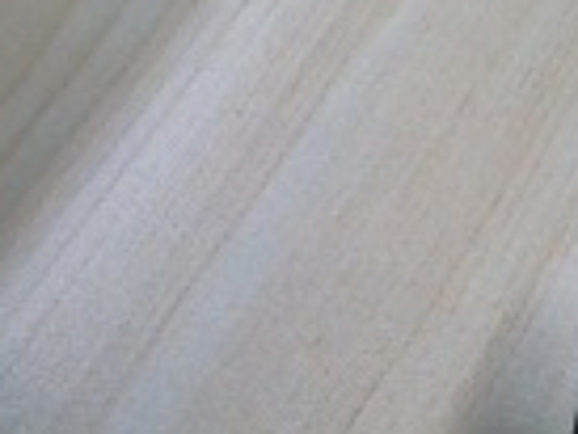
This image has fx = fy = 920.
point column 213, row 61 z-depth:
13.7 cm
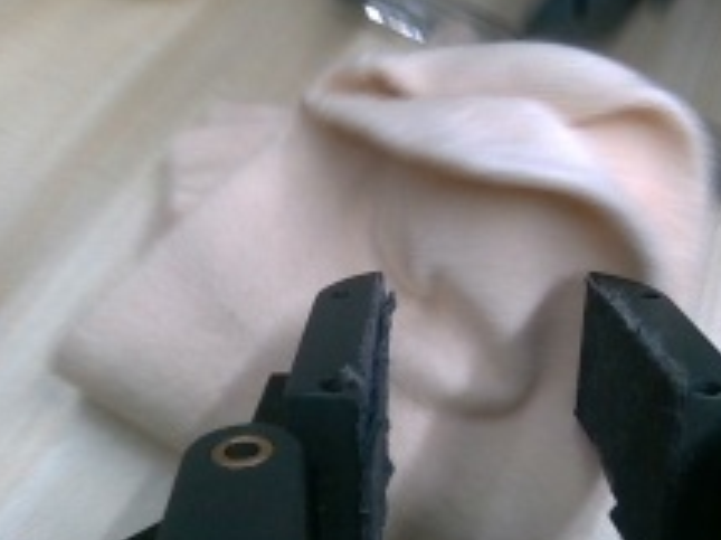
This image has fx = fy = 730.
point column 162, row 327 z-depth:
10.8 cm
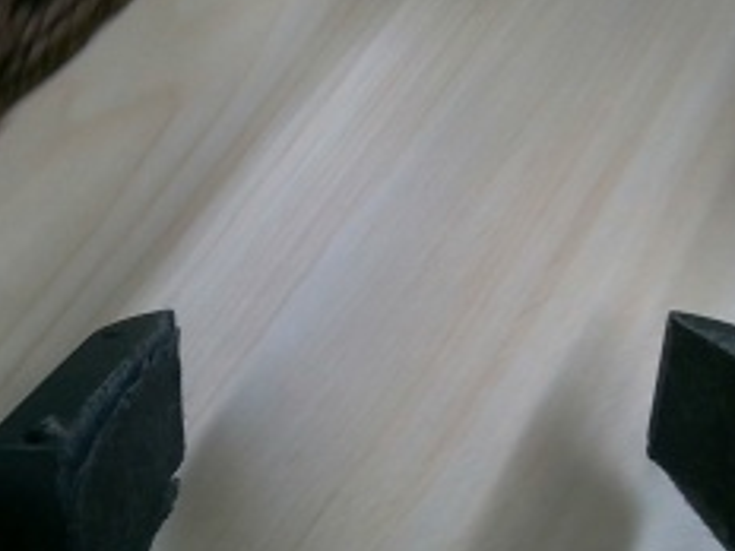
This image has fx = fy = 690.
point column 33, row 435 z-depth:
6.4 cm
